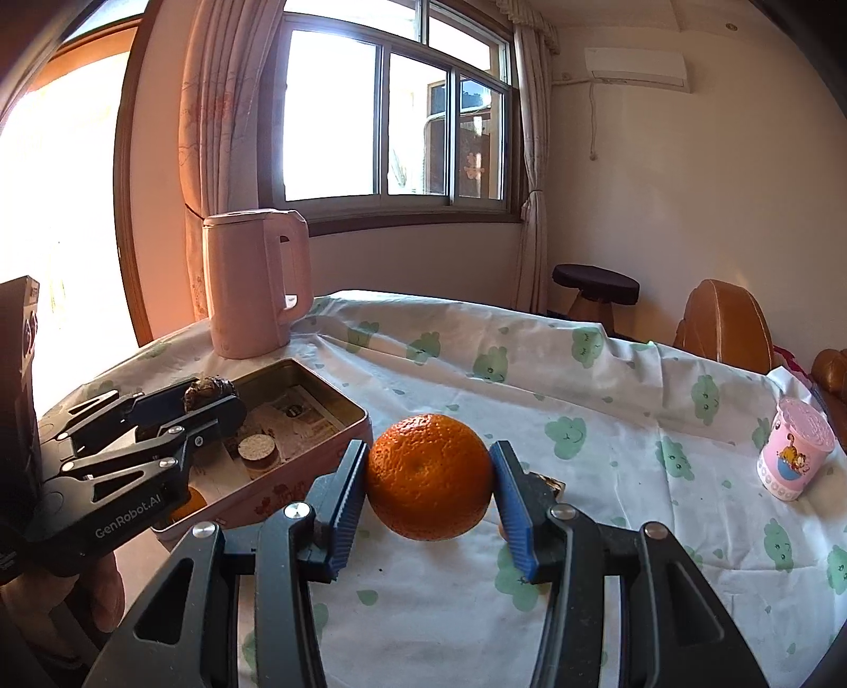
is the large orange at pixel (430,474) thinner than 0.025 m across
No.
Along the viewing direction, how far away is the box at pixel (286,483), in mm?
Around 204 mm.
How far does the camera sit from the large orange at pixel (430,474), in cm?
Around 9.5 cm.
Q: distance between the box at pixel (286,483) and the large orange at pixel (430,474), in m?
Around 0.157 m.
